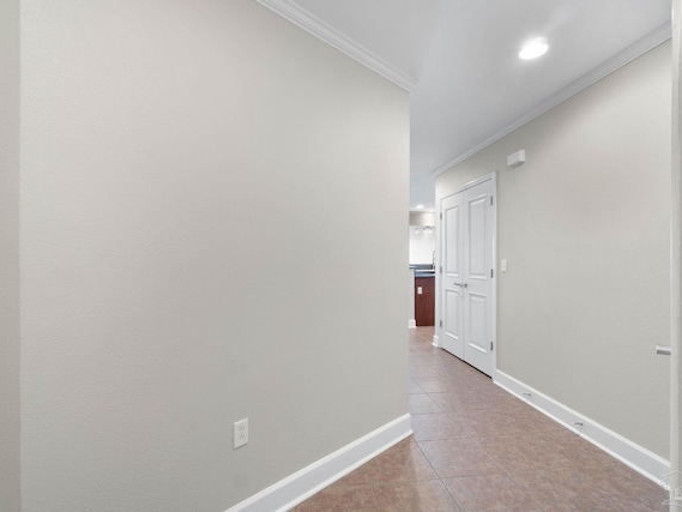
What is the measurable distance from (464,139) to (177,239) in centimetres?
315

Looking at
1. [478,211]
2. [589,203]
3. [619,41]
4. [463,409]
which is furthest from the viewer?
[478,211]

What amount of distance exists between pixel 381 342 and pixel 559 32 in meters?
2.08

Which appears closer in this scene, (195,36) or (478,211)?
(195,36)

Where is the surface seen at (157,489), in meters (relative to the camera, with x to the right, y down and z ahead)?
(-0.68, 0.87, 1.14)

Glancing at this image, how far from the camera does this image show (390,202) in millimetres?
2076

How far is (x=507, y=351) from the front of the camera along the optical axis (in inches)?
116

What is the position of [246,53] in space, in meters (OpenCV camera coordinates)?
(-0.43, -0.91, 1.38)

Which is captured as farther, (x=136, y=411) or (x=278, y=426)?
(x=278, y=426)

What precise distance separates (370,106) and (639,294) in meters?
1.98

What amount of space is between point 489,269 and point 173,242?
303 cm

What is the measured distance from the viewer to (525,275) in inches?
107

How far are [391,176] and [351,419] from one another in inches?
61.6

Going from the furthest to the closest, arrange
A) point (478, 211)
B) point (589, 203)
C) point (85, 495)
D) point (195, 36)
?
point (478, 211) → point (589, 203) → point (195, 36) → point (85, 495)

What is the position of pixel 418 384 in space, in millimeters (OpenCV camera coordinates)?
(785, 1289, 3066)

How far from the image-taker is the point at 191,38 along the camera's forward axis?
121 cm

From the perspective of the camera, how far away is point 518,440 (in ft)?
6.80

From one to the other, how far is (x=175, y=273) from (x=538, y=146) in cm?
290

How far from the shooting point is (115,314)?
1055mm

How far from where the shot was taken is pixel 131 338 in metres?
1.08

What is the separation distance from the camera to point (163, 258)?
45.4 inches

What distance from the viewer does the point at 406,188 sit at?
219 cm

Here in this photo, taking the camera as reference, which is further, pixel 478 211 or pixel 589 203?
pixel 478 211
